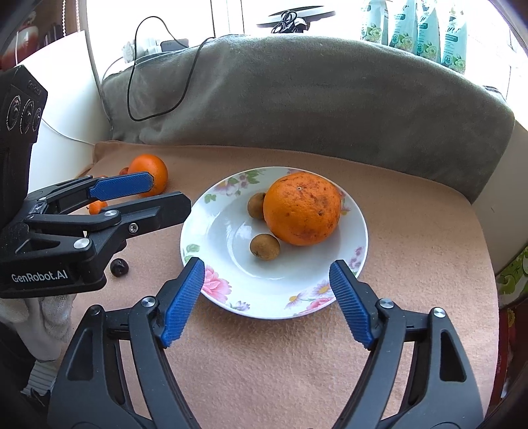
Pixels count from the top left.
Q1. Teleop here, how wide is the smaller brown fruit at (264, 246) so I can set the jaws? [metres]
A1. Width-wise, the smaller brown fruit at (264, 246) comes in at 0.027 metres.

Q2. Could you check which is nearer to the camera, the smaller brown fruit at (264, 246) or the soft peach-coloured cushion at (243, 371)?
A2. Between the smaller brown fruit at (264, 246) and the soft peach-coloured cushion at (243, 371), the one more in the foreground is the soft peach-coloured cushion.

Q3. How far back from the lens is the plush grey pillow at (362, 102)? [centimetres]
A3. Along the camera's viewing axis, the plush grey pillow at (362, 102) is 20.4 centimetres out.

